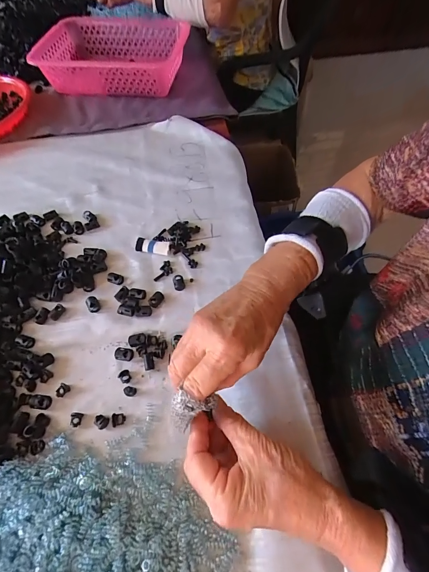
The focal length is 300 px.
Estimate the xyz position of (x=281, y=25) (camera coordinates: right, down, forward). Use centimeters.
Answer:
(13.8, -53.7, 60.0)

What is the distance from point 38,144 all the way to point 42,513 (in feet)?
1.810

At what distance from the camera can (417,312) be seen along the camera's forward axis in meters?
0.260

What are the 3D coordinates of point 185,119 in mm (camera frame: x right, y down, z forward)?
(-50, -295, 524)

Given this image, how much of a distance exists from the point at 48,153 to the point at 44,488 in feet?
1.650

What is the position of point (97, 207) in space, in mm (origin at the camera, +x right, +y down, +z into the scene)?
(-181, -122, 467)

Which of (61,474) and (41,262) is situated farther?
(41,262)

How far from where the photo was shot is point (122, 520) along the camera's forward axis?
275 mm

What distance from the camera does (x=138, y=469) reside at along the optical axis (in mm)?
297

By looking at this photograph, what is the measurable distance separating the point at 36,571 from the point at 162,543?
0.102 m

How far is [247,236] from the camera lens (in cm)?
42.9

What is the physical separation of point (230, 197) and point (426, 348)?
31.5cm

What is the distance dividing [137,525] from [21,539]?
3.78 inches

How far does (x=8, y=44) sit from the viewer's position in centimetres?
62.2

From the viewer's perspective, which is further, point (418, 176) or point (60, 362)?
point (60, 362)

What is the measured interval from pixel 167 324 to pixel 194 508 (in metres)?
0.180

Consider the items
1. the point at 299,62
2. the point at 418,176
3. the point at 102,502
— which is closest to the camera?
the point at 418,176

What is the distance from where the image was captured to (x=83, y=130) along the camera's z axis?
548 millimetres

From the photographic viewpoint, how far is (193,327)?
0.247 metres

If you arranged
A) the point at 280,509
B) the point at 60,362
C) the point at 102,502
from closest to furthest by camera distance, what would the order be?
the point at 280,509
the point at 102,502
the point at 60,362

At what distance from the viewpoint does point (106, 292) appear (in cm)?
39.5

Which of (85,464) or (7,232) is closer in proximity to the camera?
(85,464)

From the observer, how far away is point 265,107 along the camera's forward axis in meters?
0.718
